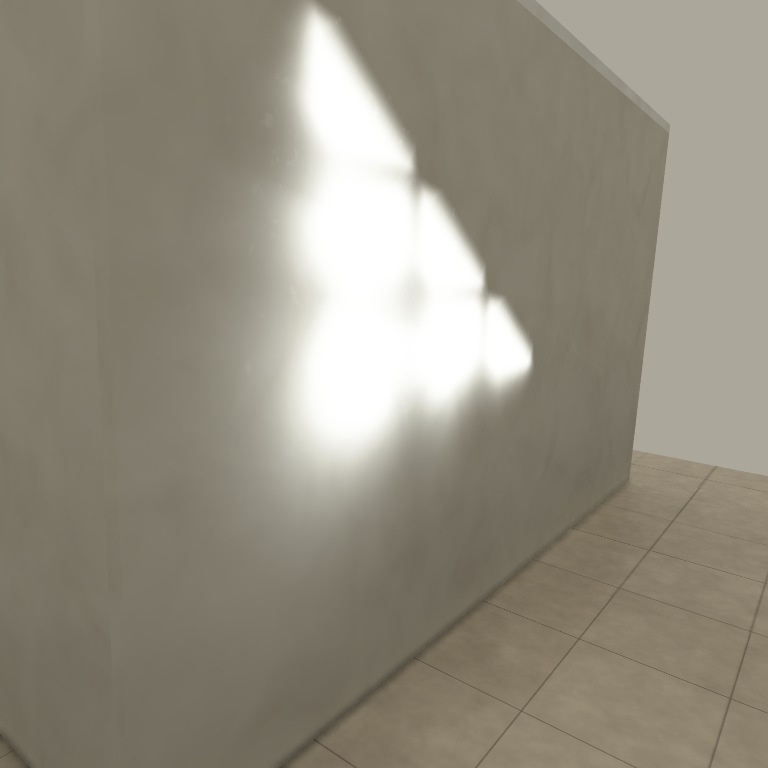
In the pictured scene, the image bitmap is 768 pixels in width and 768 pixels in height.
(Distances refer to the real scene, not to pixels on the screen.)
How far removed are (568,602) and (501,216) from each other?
191.0cm

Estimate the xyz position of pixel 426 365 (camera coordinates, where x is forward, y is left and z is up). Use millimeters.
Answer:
(2314, -162, 71)

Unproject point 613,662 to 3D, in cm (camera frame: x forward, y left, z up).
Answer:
(256.4, -97.1, -117.9)

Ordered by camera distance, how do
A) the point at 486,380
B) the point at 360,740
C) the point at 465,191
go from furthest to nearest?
the point at 486,380
the point at 465,191
the point at 360,740

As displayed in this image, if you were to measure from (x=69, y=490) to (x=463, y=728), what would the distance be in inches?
61.83

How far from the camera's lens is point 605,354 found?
13.230 feet

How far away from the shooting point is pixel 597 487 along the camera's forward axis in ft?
14.125

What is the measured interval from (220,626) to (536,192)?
2298 millimetres

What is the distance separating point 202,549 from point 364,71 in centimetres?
145.2

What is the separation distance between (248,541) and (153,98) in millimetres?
1140

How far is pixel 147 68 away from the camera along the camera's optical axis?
1.289 meters

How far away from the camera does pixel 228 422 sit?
159.3cm

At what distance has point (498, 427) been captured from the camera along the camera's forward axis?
9.480 feet

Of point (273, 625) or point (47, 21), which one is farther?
point (273, 625)

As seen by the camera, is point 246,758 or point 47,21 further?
point 246,758

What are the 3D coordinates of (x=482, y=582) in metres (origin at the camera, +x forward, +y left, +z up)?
(2.988, -0.486, -0.979)

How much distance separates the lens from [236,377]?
5.228 ft

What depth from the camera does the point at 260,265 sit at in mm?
1606

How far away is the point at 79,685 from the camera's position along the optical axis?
1614 mm

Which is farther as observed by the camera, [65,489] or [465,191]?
[465,191]

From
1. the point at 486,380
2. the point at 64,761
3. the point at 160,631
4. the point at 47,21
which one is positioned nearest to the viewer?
the point at 47,21

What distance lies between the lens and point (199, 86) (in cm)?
139.2

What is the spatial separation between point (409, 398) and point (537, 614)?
4.588 feet
